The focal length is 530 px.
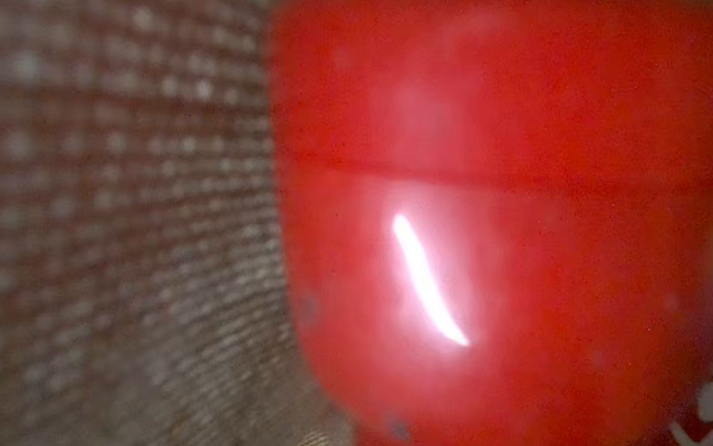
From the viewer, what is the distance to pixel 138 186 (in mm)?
59

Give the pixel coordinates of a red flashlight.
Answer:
(514, 216)

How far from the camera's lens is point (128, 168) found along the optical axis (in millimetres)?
58

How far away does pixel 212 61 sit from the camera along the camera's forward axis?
59 mm

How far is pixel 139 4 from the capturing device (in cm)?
5.5

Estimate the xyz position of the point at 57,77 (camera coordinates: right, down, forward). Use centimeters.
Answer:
(-2.4, -1.1, 5.4)

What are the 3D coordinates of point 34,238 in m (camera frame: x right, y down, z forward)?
(-0.028, 0.002, 0.056)

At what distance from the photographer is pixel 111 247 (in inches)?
2.35

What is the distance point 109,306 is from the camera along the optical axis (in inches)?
2.47

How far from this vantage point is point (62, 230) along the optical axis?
0.06m

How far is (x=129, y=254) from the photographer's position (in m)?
0.06
